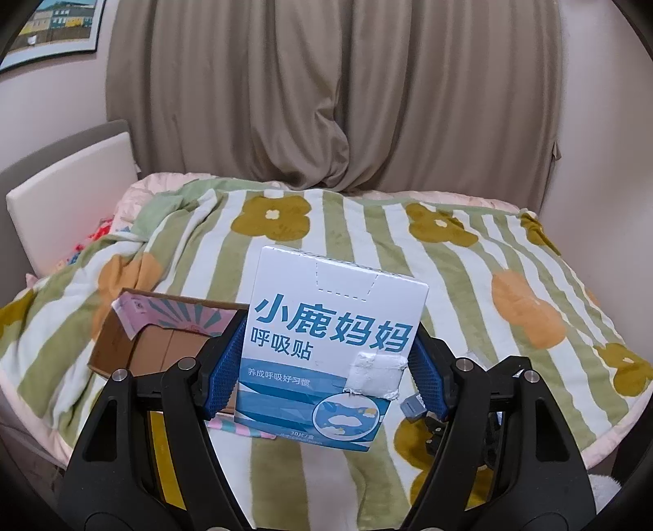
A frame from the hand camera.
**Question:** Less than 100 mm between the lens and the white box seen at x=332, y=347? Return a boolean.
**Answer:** true

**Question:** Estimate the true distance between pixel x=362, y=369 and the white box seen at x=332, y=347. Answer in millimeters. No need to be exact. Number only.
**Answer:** 15

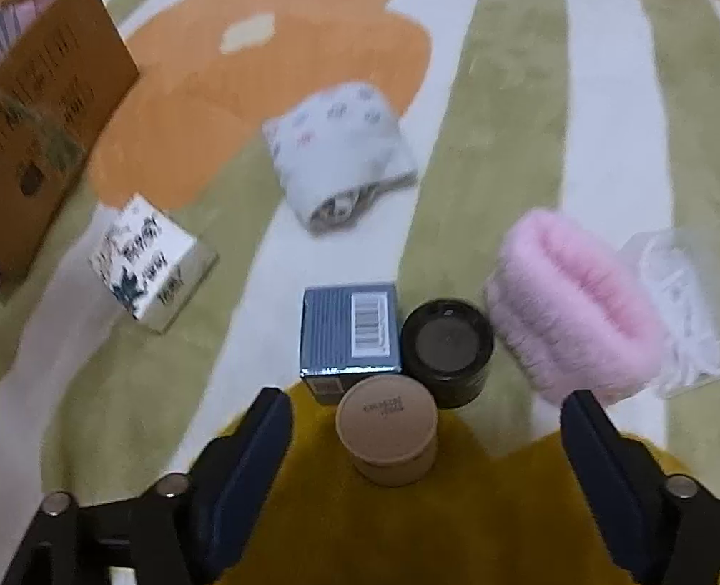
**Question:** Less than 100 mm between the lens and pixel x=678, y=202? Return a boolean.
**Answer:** false

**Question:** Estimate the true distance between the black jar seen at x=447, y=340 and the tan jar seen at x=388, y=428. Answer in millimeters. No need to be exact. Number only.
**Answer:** 41

